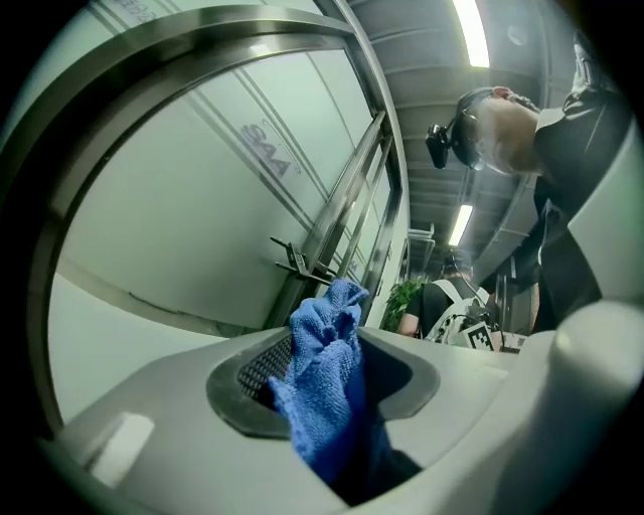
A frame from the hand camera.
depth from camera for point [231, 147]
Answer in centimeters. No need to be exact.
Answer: 31 centimeters
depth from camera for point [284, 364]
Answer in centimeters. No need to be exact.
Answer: 10 centimeters
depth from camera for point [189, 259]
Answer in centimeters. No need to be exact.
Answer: 28 centimeters
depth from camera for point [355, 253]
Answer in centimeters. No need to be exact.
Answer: 101 centimeters
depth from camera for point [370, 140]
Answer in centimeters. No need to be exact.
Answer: 76 centimeters
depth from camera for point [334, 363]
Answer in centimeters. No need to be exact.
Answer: 9 centimeters
